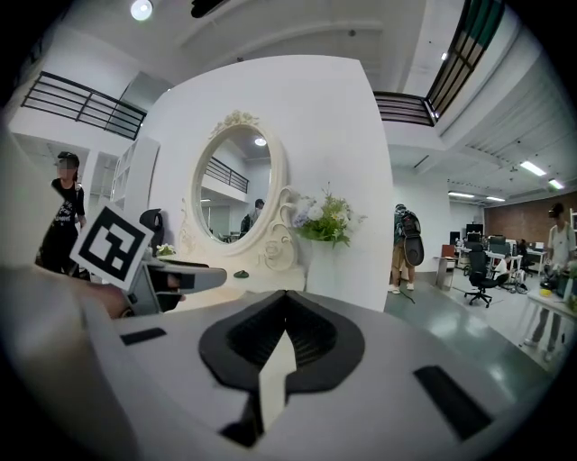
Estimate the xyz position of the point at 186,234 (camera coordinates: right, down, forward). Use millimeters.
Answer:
(-541, 48, 620)

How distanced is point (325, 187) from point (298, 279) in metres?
0.347

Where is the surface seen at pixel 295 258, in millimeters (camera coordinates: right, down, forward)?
(25, 120, 478)

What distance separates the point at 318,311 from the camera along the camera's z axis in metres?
0.072

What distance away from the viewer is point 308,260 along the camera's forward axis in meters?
0.492

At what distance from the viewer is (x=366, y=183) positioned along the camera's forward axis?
445mm

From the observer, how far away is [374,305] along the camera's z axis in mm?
414

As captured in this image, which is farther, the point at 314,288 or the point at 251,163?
the point at 251,163

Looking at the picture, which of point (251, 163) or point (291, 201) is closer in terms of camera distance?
point (291, 201)

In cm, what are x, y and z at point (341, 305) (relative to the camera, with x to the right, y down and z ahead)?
(3.6, 5.4, 8.0)

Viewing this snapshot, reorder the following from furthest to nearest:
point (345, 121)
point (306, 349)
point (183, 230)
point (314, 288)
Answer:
point (183, 230), point (345, 121), point (314, 288), point (306, 349)

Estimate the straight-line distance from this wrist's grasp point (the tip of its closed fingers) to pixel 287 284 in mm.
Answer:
343

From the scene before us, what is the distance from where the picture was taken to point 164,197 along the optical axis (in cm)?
81.0

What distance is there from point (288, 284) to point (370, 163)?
0.526 meters

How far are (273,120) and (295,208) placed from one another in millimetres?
432

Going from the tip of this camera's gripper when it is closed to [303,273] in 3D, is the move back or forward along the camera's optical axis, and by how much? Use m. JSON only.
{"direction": "forward", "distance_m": 0.367}

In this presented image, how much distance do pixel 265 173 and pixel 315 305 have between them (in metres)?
0.552

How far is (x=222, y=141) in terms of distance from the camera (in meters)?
0.629

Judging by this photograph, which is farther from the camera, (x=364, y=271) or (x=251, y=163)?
(x=251, y=163)

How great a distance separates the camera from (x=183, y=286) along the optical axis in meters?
0.133

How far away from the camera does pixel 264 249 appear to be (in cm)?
49.4

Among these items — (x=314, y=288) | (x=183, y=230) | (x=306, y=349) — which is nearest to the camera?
(x=306, y=349)

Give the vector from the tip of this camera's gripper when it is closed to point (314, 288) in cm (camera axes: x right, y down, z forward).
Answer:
(8.9, 14.7, 29.8)

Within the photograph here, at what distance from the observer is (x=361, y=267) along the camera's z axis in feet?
1.447

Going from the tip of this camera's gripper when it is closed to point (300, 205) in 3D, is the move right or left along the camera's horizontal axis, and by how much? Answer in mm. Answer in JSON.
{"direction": "right", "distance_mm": 52}

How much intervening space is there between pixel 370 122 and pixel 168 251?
3.869ft

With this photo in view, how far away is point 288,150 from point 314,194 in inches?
8.53
